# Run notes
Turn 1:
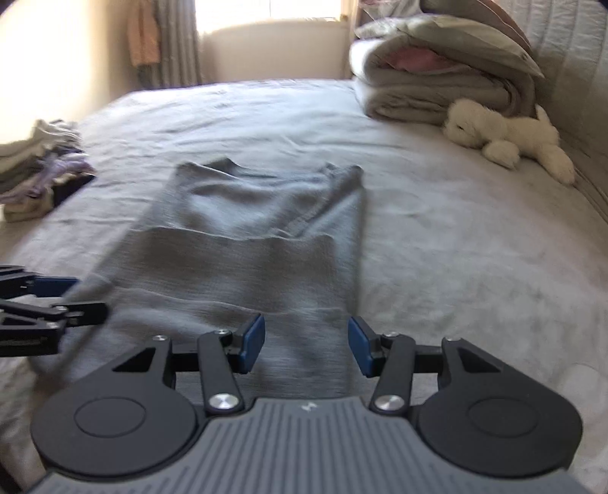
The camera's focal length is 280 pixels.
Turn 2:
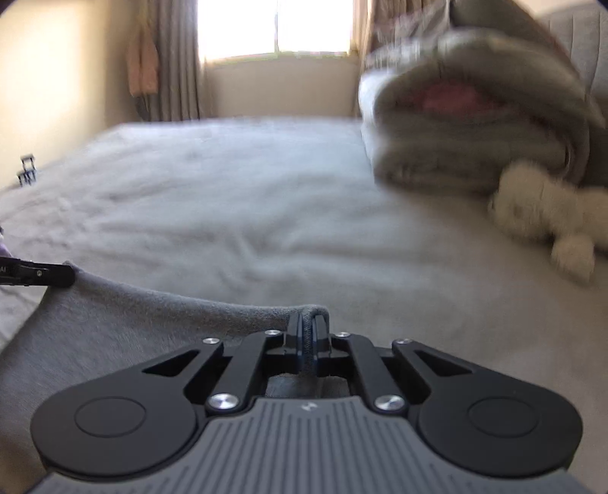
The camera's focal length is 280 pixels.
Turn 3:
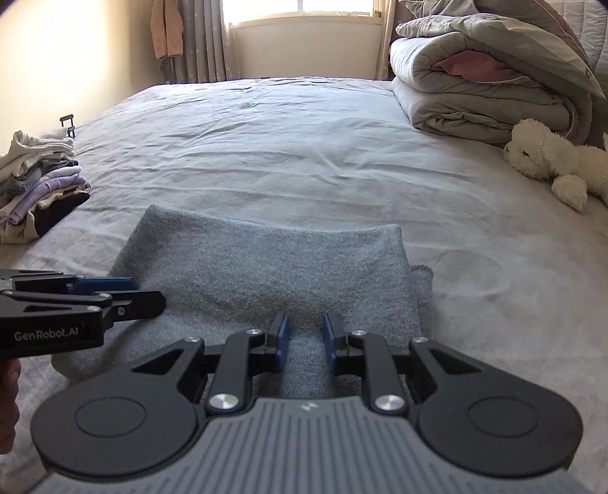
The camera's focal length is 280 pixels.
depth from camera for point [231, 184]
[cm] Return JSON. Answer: {"estimate_cm": 35.7}
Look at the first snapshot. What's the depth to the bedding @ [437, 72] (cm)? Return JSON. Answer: {"estimate_cm": 55.4}
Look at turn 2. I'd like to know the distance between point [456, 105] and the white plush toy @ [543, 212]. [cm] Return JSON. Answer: {"estimate_cm": 23.7}
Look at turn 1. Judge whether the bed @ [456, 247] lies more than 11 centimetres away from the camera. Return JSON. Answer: {"estimate": true}
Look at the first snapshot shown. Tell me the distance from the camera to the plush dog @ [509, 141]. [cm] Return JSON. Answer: {"estimate_cm": 44.5}
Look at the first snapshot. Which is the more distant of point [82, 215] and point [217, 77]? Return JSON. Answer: {"estimate": "point [217, 77]"}
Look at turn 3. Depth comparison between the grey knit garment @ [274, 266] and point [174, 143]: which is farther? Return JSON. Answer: {"estimate": "point [174, 143]"}
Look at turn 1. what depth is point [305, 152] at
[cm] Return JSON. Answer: {"estimate_cm": 45.9}
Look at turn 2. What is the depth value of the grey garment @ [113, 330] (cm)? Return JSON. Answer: {"estimate_cm": 16.2}
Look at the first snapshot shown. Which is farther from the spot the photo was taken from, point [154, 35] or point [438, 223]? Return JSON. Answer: {"estimate": "point [154, 35]"}
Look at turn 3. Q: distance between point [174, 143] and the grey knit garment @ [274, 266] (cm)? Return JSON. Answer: {"estimate_cm": 48.5}
